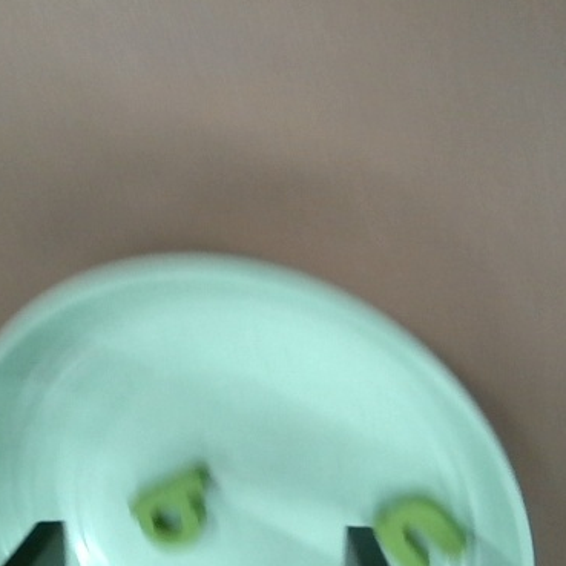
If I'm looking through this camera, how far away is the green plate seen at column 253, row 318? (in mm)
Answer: 189
